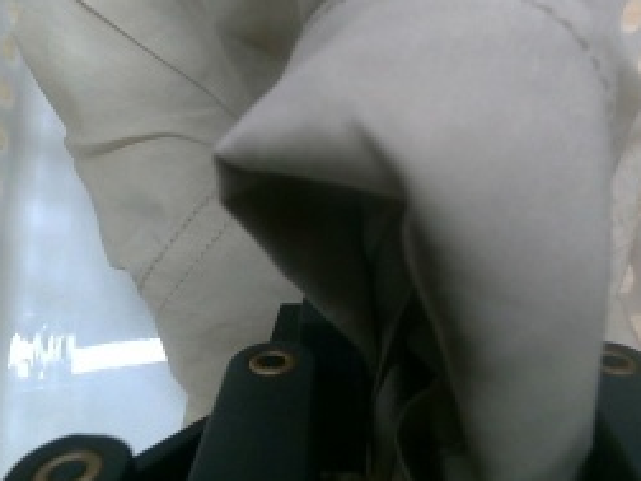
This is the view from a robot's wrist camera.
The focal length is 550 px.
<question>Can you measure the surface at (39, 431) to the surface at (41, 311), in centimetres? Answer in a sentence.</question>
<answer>The Euclidean distance from the surface at (39, 431) to the surface at (41, 311) measures 3.0 cm.</answer>
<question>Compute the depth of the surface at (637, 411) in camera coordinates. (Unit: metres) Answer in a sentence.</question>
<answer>The surface at (637, 411) is at a depth of 0.063 m.</answer>
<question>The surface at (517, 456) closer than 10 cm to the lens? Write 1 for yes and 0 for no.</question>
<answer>1</answer>
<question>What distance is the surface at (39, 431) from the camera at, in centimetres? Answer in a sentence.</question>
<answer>The distance between the lens and the surface at (39, 431) is 13.8 cm.</answer>
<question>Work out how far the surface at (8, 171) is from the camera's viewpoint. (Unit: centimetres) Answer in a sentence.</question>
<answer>The depth of the surface at (8, 171) is 15.6 cm.</answer>
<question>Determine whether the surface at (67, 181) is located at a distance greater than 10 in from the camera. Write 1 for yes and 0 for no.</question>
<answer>0</answer>
